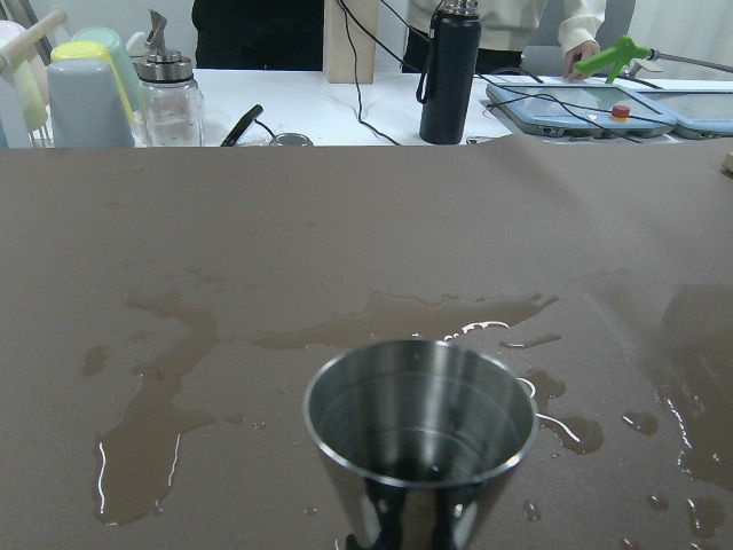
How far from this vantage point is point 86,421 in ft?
0.80

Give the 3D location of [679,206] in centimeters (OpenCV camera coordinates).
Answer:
(28.6, -6.5, 48.6)

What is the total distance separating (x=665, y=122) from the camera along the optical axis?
3.114 feet

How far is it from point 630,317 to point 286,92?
33.12 inches

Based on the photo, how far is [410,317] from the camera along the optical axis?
32.4 cm

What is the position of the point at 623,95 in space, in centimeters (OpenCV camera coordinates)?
(51.8, -36.9, 107.4)

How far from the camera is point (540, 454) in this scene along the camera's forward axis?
0.25 m

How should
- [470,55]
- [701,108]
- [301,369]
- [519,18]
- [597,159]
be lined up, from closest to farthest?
[301,369]
[597,159]
[470,55]
[701,108]
[519,18]

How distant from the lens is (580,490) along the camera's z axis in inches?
9.23

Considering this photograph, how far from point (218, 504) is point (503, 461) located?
0.12m

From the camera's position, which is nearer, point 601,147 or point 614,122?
point 601,147

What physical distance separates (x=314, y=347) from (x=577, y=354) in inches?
5.97

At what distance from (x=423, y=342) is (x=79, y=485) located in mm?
153

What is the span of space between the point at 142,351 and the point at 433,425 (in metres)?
0.17

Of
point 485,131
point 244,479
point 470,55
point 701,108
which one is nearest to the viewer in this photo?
point 244,479

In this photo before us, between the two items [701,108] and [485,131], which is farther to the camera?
[701,108]

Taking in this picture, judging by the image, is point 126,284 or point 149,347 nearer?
point 149,347

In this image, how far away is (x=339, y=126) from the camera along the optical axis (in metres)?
0.89

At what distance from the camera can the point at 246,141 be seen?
0.78 metres

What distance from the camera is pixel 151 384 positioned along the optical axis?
266 millimetres

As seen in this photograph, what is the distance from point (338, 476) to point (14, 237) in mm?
321

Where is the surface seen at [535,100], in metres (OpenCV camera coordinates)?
(0.313, -0.331, 0.990)

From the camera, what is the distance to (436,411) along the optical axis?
0.658 feet
